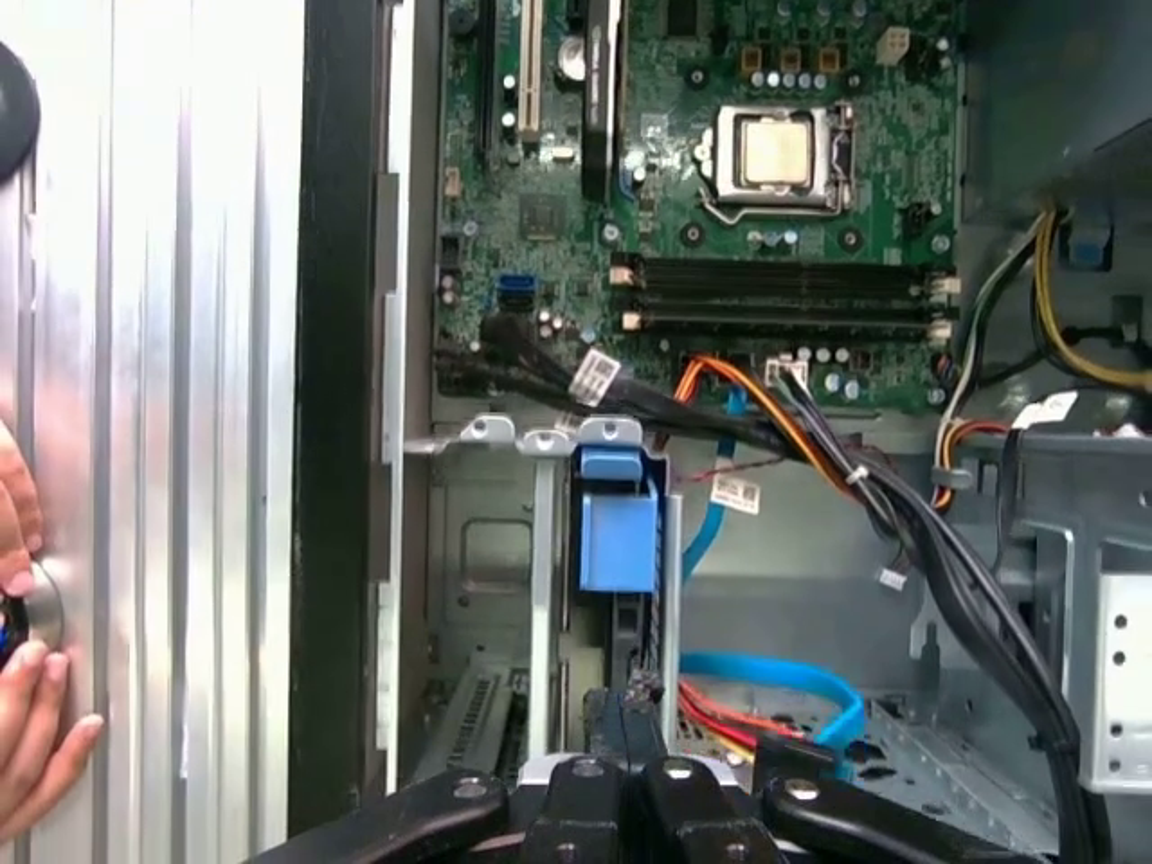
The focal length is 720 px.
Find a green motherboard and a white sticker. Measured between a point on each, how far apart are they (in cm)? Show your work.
Green motherboard: pixel (870, 67), depth ≈ 33.5 cm
White sticker: pixel (598, 369), depth ≈ 26.5 cm
Offset in the image plane ≈ 20.0 cm
Depth offset = 33.5 - 26.5 = 7.0 cm
Straight-line distance = sqrt(offset in the image plane^2 + depth offset^2) = sqrt(20.0^2 + 7.0^2) = 21.2 cm
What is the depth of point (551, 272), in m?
0.335
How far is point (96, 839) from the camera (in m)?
0.359
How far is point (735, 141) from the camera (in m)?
0.332
